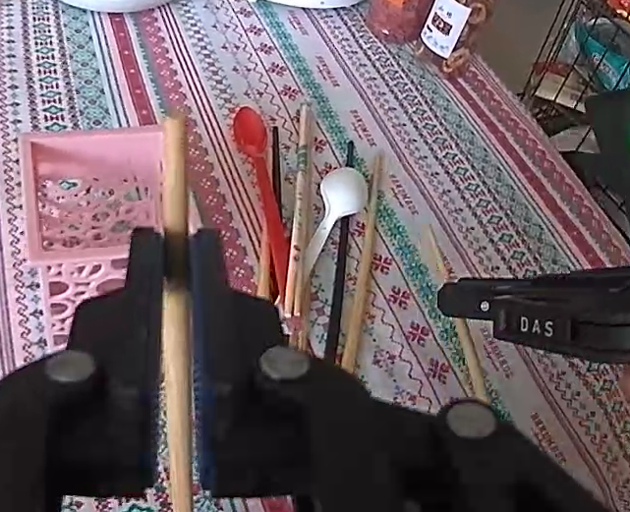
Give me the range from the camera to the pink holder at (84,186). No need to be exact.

0.29 meters

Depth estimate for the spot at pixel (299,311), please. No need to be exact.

0.35 meters

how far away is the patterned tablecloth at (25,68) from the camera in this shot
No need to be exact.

0.41 meters

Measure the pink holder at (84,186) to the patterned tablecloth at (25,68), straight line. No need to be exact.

0.19 meters

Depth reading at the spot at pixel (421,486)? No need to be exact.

0.08 meters

